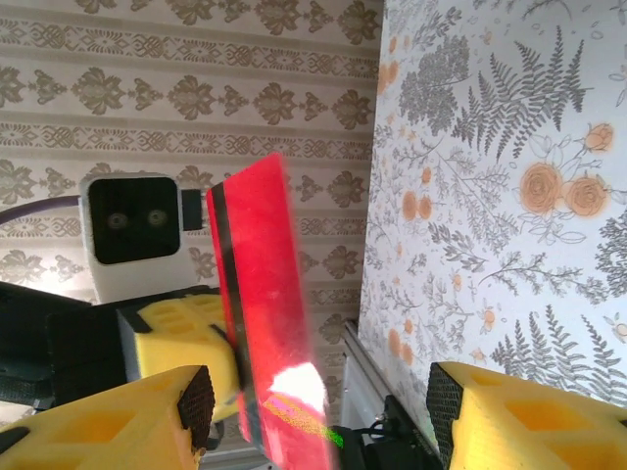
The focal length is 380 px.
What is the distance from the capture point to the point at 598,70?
253 mm

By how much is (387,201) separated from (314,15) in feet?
1.095

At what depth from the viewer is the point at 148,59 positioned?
0.584 metres

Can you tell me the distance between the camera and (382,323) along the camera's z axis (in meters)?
0.602

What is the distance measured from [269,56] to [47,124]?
1.172ft

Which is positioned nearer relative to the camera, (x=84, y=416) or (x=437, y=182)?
(x=84, y=416)

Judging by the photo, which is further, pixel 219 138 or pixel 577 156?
pixel 219 138

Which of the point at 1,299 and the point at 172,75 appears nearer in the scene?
the point at 1,299

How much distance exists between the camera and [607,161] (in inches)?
9.75

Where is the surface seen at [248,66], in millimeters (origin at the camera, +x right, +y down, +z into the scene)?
(-111, -275, 620)

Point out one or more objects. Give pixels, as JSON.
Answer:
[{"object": "credit card", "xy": [264, 323]}]

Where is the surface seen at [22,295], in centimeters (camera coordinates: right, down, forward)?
(-17.7, 3.6, 22.7)

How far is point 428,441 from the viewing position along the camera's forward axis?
47.2cm

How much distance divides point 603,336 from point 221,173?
0.559 m

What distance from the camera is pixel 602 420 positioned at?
0.203 feet

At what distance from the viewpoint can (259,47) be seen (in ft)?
2.027

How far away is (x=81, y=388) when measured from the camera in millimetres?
168

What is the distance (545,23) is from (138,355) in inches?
13.98
